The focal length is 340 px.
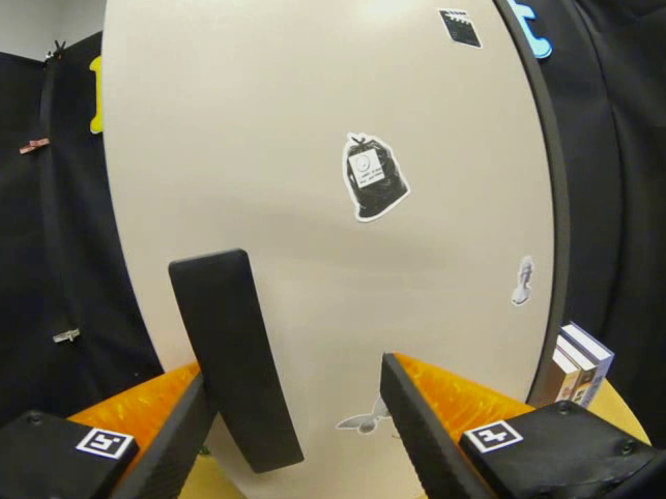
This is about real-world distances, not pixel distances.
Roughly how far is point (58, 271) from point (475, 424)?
3.428ft

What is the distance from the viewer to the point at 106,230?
73.7 centimetres

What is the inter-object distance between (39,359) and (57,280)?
27.8 centimetres

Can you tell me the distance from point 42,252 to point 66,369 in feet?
1.287

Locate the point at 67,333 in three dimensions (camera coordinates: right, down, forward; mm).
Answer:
(-730, 299, 714)

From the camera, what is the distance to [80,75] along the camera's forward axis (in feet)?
2.191

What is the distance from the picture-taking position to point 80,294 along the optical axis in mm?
746

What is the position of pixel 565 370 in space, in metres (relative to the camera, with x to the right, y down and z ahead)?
(0.379, 0.233, 0.421)

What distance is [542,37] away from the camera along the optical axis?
65.7cm

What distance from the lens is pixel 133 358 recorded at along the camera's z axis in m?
0.784

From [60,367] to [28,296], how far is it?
0.246 meters

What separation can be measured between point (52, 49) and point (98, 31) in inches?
9.35

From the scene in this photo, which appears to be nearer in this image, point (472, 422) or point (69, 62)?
point (472, 422)

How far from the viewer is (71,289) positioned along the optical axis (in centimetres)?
74.7

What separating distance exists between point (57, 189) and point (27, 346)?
0.518 meters

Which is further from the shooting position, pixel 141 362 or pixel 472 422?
pixel 141 362

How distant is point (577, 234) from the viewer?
80.0 cm

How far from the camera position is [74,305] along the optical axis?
0.755 meters

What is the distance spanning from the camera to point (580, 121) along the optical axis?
71.3cm

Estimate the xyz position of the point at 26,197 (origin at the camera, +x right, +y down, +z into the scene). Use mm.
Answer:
(-855, -144, 652)
